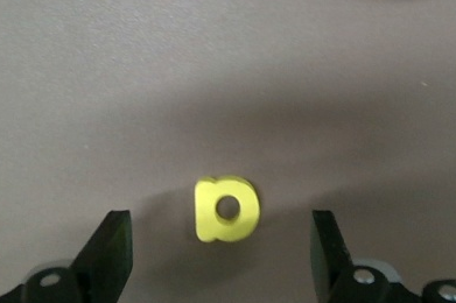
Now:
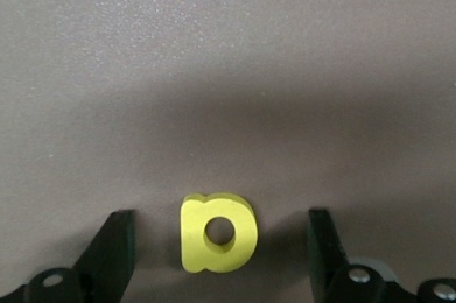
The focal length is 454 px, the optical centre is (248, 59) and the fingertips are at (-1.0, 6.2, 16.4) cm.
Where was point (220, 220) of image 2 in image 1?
[228, 198]
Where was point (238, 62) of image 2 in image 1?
[241, 67]
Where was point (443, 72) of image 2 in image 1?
[416, 74]
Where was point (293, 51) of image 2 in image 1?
[287, 58]
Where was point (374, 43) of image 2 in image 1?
[355, 50]
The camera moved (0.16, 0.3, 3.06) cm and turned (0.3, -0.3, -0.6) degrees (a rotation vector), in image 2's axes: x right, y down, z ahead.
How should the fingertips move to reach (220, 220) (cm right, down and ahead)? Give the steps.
Match in image 1: (228, 198)
Lens distortion: small
With the camera's turn undone = (228, 198) rotated by (-0.3, 0.3, 0.6) degrees = (229, 200)
Disparity in y = 200 - 220 = -20 px
Pixels from centre = 200 - 59 = 141 px
Depth = (focal length * move down - pixels from centre * move ahead) / disparity = (454 * 0.3 - 141 * 3.06) / (-20) = (136.2 - 431.46) / (-20) = -295.26 / (-20) = 14.8 cm
Right of the camera = (x - centre x) * depth / focal length = (220 - 248) * 14.8 / 454 = -0.9 cm
Down from the camera = (y - centre y) * depth / focal length = (220 - 59) * 14.8 / 454 = 5.2 cm
Offset = (right, down, depth) - fingertips = (-0.9, 5.2, 14.8) - (-1.0, 6.2, 16.4) = (0.1, -1.0, -1.6) cm
Between the fingers? maybe
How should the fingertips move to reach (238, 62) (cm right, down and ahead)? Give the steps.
Match in image 1: (241, 67)
Lens distortion: small
With the camera's turn undone = (241, 67) rotated by (-0.3, 0.3, 0.6) degrees = (243, 69)
Disparity in y = 69 - 62 = 7 px, too small to triangulate
Depth by eye: about 15.3 cm
Right of the camera = (x - centre x) * depth / focal length = (238 - 248) * 15.3 / 454 = -0.3 cm
Down from the camera = (y - centre y) * depth / focal length = (62 - 59) * 15.3 / 454 = 0.1 cm
Offset = (right, down, depth) - fingertips = (-0.3, 0.1, 15.3) - (-1.0, 6.2, 16.4) = (0.7, -6.1, -1.1) cm
Between the fingers? no
